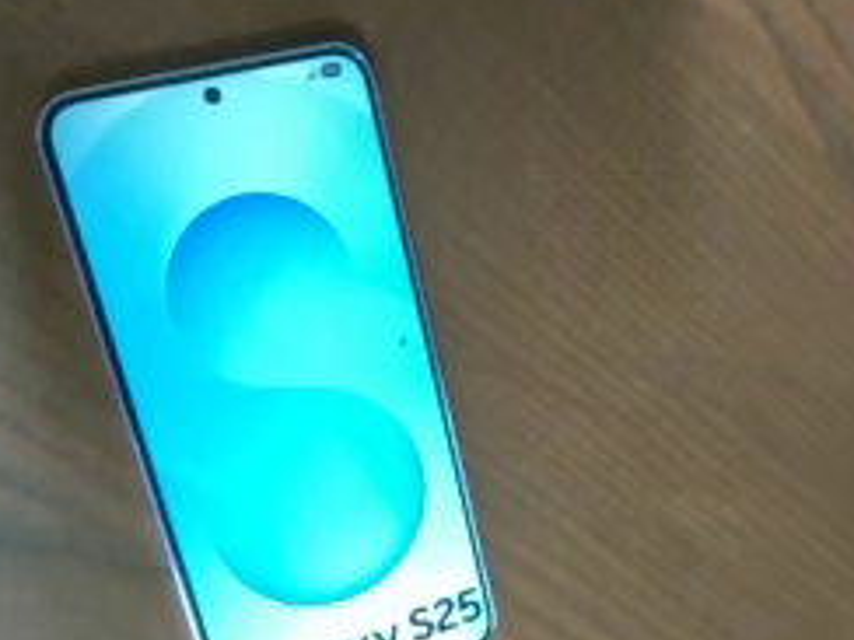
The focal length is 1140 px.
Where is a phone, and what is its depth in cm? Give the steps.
Location: (222, 173)
Edges: (131, 421), (430, 346)
Size in pixels = √((430 − 131)² + (421 − 346)²) = 308 px
Real size ≈ 6.8 cm
Distance from the camera = focal length × real size ÷ size in pixels = 1140 × 6.8 ÷ 308 = 25.2 cm
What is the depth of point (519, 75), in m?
0.27
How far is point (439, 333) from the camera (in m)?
0.27
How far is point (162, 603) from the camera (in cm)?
25.5
